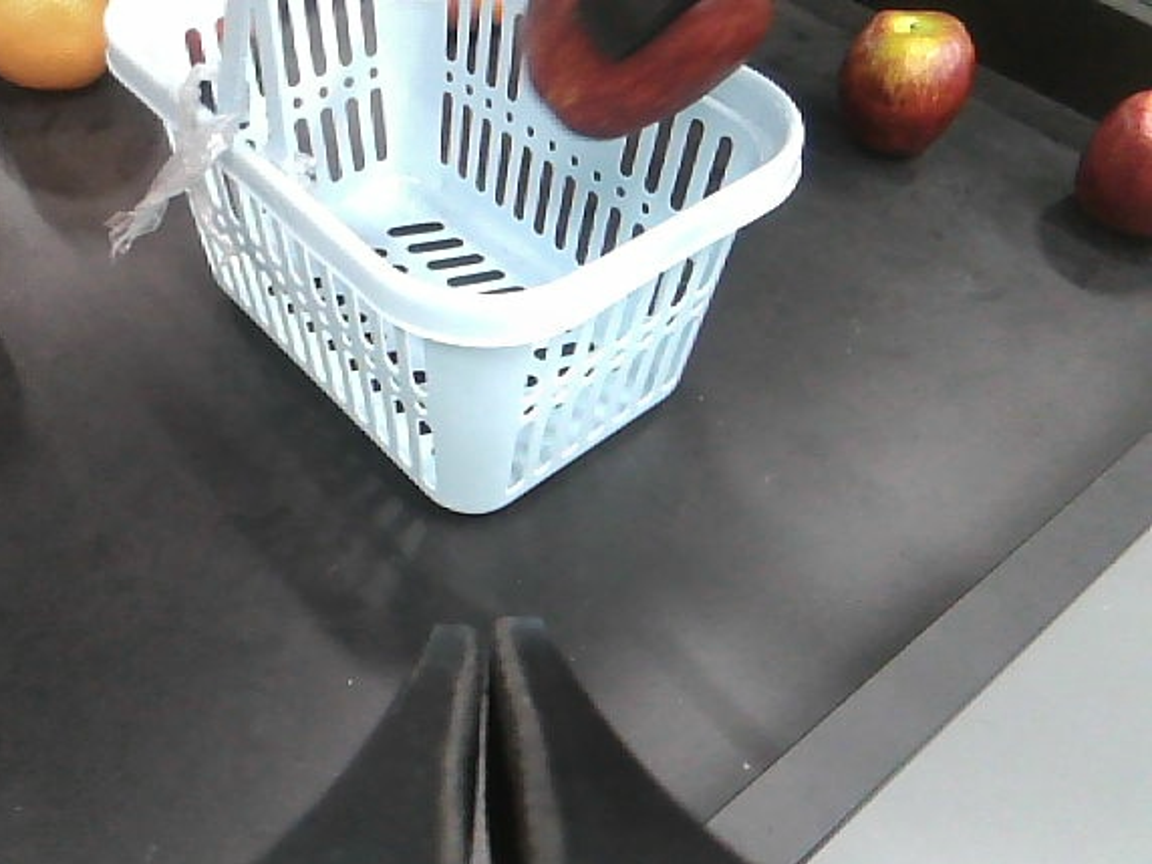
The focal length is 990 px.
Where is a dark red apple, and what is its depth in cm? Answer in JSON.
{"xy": [603, 95], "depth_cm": 32.0}
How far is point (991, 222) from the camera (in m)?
0.60
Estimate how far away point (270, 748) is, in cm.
37.5
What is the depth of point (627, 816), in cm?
7.6
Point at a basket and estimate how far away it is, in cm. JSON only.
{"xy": [514, 317], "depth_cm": 32.5}
